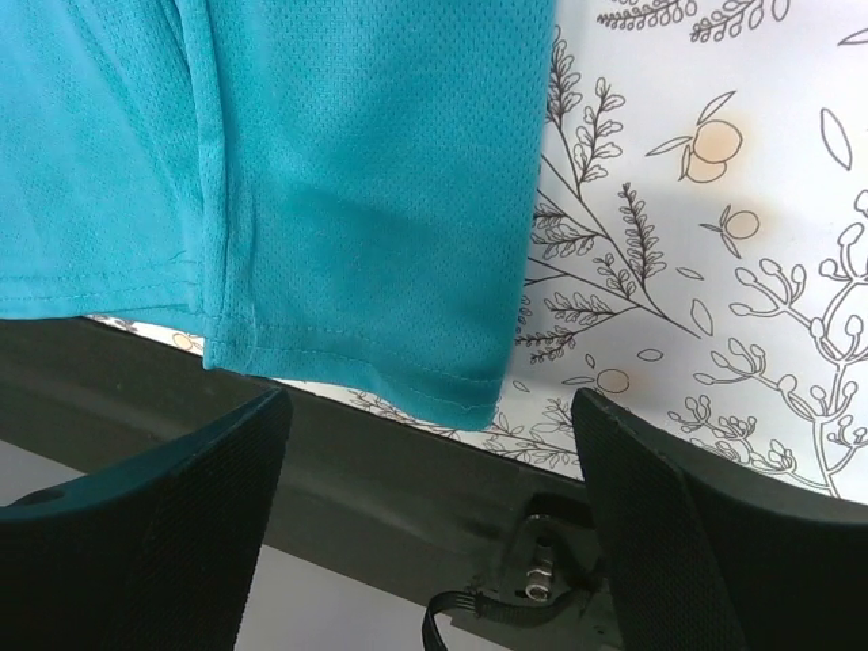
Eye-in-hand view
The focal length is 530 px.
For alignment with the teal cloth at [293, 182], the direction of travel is left.
